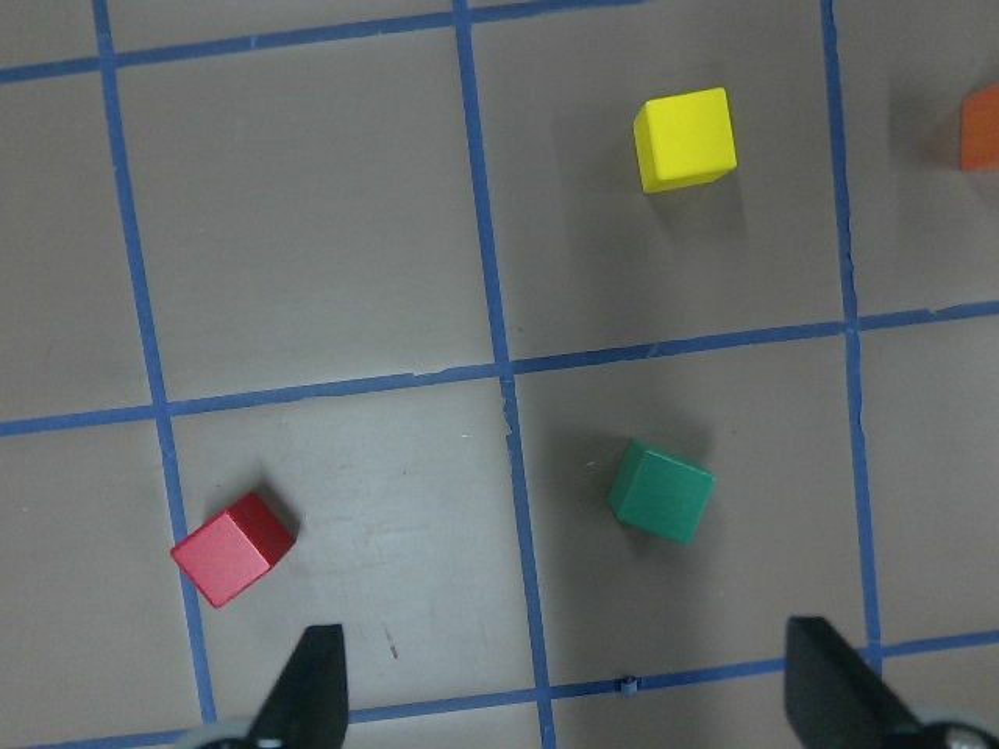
Prompt: Question for the scene: gripper goes 200 millimeters ahead in its facing direction — is the yellow cube still beyond it?
A. No
B. Yes
Response: B

Prompt: Which way must you shift to be aligned with the red block seen at (238, 546): left or right?
A. left
B. right
Response: A

Prompt: Does the TCP fall short of the red block seen at (238, 546) after 200 millimeters along its heading?
A. Yes
B. No
Response: A

Prompt: In the wrist-mounted camera's frame, is an up or a down shift needed to point at the yellow cube?
A. down
B. up
Response: B

Prompt: Please report the left/right offset of the yellow cube from the gripper.
A. left 95 millimeters
B. right 95 millimeters
Response: B

